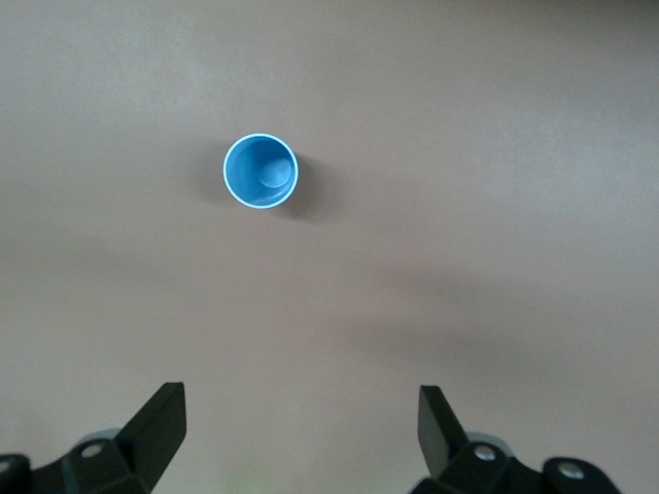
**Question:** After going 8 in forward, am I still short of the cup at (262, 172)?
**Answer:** yes

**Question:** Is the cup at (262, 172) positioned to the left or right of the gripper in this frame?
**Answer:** left

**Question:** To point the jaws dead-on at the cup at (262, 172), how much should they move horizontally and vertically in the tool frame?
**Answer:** 3.1 in to the left, 4.6 in up

